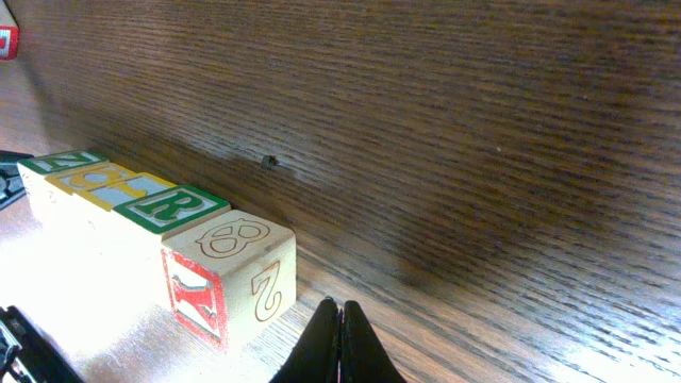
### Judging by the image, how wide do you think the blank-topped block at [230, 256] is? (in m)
approximately 0.042 meters

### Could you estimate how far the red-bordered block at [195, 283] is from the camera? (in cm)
approximately 9.9 centimeters

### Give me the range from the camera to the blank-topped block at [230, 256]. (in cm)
approximately 9.9 centimeters

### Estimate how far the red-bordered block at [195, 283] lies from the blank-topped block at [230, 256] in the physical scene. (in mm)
approximately 13 millimeters

